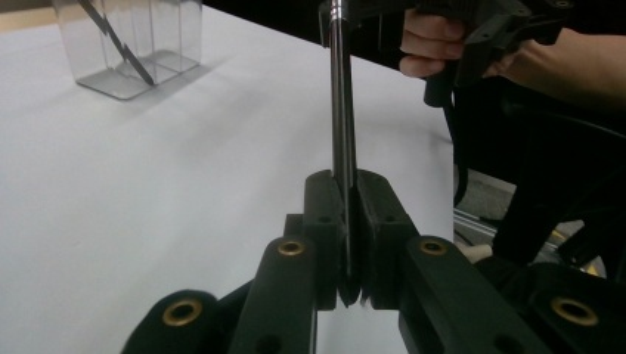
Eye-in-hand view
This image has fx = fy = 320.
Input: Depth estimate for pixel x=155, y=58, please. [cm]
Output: 30.2 cm
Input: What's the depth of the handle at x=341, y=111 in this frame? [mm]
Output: 126 mm
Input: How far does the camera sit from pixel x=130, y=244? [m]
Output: 0.183 m
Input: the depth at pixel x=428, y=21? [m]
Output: 0.223 m
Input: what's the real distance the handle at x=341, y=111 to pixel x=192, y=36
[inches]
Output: 11.4 in
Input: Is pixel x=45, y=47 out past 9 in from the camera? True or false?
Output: true
